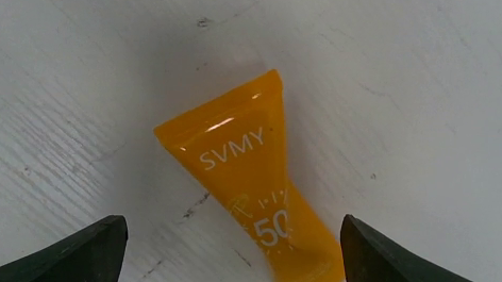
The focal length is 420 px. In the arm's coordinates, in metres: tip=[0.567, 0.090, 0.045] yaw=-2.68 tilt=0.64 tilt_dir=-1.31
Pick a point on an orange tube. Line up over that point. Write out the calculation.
Orange tube: pixel (252, 195)
Going straight down, the gripper lands at: (232, 224)
Error right in the image ~ 0.006 m
Error up in the image ~ 0.013 m
Image right, in the arm's axes = (cos(yaw), sin(yaw)) = (cos(-2.68), sin(-2.68)) = (-0.895, -0.445)
Image up, in the arm's axes = (-sin(yaw), cos(yaw)) = (0.445, -0.895)
Move = error right * image right + error up * image up = 0.006 * (-0.895, -0.445) + 0.013 * (0.445, -0.895) = (0.000, -0.014) m
Target = tip + move = (0.567, 0.090) + (0.000, -0.014) = (0.567, 0.076) m
Length of the move = sqrt(0.000**2 + (-0.014)**2) = 0.014 m
Lined up to begin with (within 0.02 m)? 0.014 < 0.02, so yes
